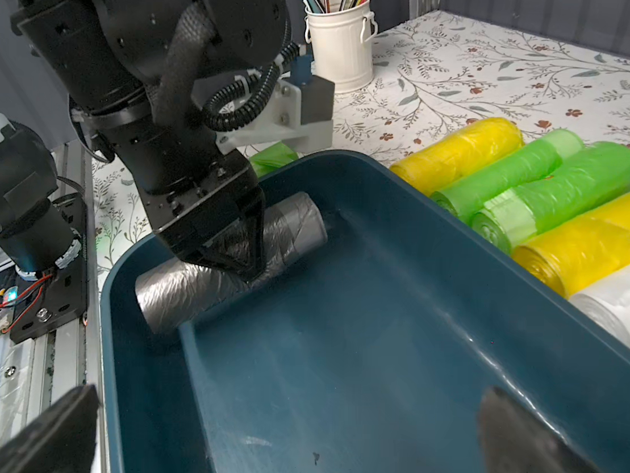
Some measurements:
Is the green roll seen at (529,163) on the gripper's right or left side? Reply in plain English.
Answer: To reach the green roll seen at (529,163), the hand has to go right.
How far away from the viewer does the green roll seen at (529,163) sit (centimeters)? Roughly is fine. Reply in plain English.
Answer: The z-distance from the camera to the green roll seen at (529,163) is 35 cm.
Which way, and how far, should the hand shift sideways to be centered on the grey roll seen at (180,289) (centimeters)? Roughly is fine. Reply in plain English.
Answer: Taken left-right from the claw, the grey roll seen at (180,289) is located 8 cm left.
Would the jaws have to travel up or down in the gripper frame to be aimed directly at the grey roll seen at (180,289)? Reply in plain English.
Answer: For pointing at the grey roll seen at (180,289), the required vertical shift in the gripper's frame is down.
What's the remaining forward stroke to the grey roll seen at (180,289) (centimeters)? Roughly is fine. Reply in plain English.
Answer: The forward distance from the fingertips along the gripper's pointing direction to the grey roll seen at (180,289) is 15 cm.
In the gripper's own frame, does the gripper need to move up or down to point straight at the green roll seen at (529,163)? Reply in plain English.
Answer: To aim directly at the green roll seen at (529,163), the end effector must shift, in its own frame, down.
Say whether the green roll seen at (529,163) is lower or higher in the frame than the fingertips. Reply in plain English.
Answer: The green roll seen at (529,163) is higher in the frame.
